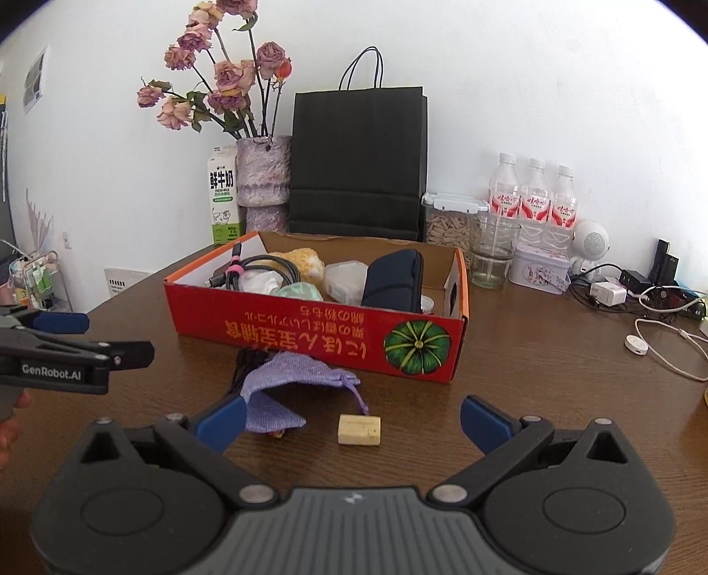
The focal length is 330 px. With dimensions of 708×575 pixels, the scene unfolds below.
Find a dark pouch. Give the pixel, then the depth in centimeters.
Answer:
[393,283], 33.6 centimeters

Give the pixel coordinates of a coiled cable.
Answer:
[261,270]

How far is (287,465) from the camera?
8.53 inches

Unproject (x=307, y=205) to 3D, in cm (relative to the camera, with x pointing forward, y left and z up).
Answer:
(60.7, 9.3, 21.9)

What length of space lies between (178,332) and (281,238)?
0.764 ft

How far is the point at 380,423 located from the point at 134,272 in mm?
1161

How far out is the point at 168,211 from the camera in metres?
0.846

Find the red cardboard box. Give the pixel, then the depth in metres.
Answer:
[309, 335], 0.308 metres

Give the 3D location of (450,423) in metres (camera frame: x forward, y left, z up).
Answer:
(0.254, -0.078, -0.086)

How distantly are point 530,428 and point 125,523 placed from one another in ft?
0.322

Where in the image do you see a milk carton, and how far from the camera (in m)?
(222, 197), 0.664 m

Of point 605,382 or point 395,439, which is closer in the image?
point 395,439

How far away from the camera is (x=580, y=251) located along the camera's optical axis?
526 mm

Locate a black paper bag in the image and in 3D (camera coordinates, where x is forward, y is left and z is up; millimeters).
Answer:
(357,163), at (542, -4, 278)

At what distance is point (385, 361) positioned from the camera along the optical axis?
11.90 inches

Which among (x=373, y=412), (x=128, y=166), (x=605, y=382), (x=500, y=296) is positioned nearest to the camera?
(x=373, y=412)

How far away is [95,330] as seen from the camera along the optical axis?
37.0 cm

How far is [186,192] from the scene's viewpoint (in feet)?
2.618

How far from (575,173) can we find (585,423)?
0.525 metres

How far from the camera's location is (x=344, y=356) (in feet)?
1.020

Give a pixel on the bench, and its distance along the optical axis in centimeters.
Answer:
(530, 398), 27.8 centimeters

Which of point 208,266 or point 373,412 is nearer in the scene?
point 373,412

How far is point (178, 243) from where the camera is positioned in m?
0.888
